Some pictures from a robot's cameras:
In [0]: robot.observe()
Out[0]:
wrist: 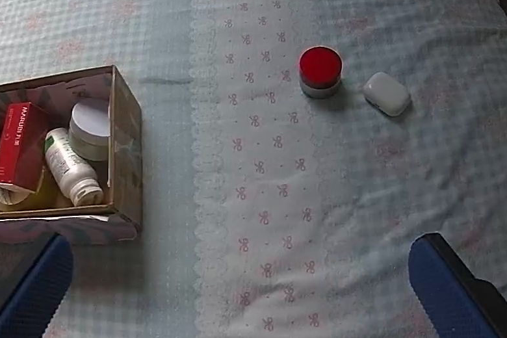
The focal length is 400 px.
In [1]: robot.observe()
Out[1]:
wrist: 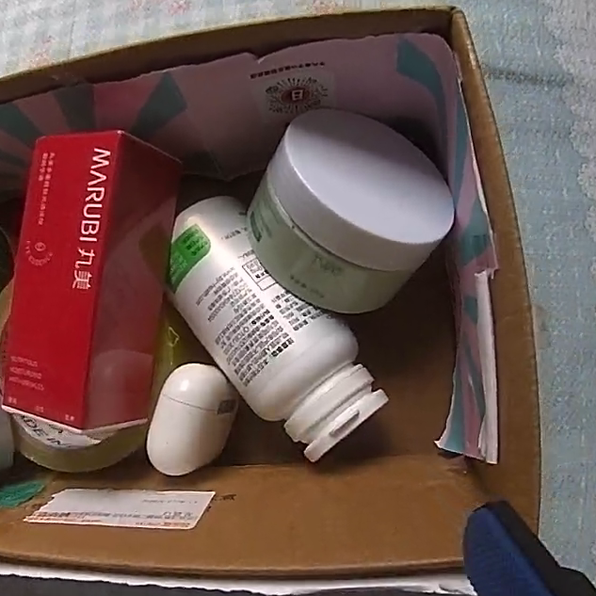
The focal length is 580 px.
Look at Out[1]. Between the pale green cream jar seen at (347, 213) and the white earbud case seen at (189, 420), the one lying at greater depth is the white earbud case.
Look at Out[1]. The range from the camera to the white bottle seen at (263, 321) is 20.6 centimetres.
